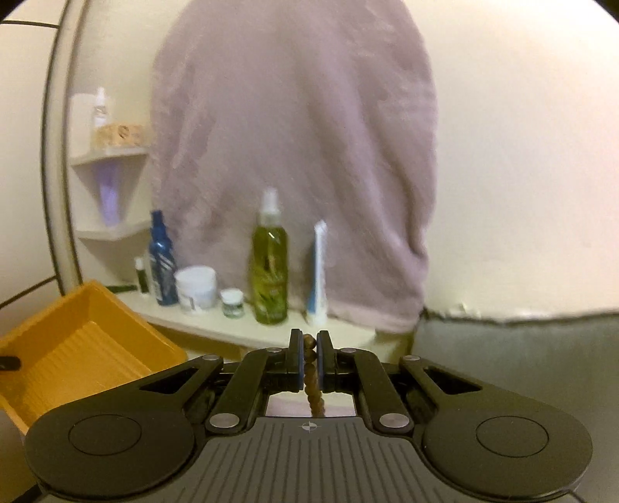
In the depth comparison of the grey cushion at (x=522, y=348) and the green oil bottle at (x=270, y=271), the closer one is the grey cushion.
Looking through the camera, the tray at (x=77, y=348) is about 32cm away.
The depth of the surface at (x=471, y=78) is 29cm.
Measured point to point, the grey cushion at (x=522, y=348) and the tray at (x=77, y=348) are 55cm apart.
Relative to the camera, the surface at (x=412, y=94) sits at a depth of 29cm.
Measured in 3D, the distance from the lilac towel at (x=294, y=155) to the green oil bottle at (x=270, y=271) is 15cm.
The lilac towel at (x=294, y=155) sits 35cm from the camera.
